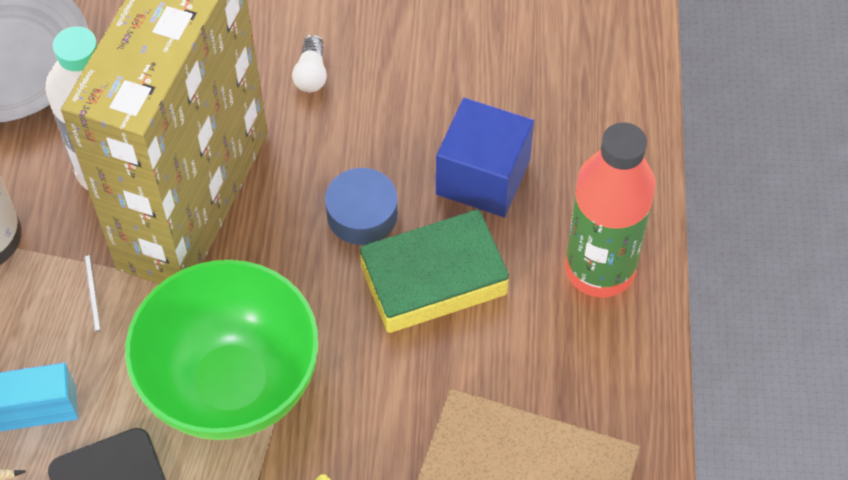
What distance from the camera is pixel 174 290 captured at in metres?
1.143

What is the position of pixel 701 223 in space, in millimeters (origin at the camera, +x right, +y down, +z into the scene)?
(361, -21, 2059)

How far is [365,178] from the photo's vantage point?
121.9 centimetres

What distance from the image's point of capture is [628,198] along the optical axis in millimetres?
1083

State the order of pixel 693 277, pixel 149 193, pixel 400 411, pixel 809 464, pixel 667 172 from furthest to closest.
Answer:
pixel 693 277 > pixel 809 464 > pixel 667 172 > pixel 400 411 > pixel 149 193

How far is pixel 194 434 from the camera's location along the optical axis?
42.66 inches

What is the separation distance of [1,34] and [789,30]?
1254 mm

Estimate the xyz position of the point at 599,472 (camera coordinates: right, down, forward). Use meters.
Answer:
(0.121, 0.161, 1.094)

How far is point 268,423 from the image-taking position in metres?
1.087

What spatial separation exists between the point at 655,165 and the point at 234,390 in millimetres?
377

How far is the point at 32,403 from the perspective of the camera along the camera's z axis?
3.631 feet

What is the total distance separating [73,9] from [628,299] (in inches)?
20.23

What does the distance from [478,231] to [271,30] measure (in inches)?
10.74

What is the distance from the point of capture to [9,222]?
3.898ft

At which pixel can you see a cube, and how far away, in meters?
[484, 157], 1.188 meters

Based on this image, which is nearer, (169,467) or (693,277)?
(169,467)

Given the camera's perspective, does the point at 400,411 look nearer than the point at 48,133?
Yes

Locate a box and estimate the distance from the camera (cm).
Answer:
(167, 128), 104.7 cm

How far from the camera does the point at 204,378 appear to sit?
115.4 centimetres
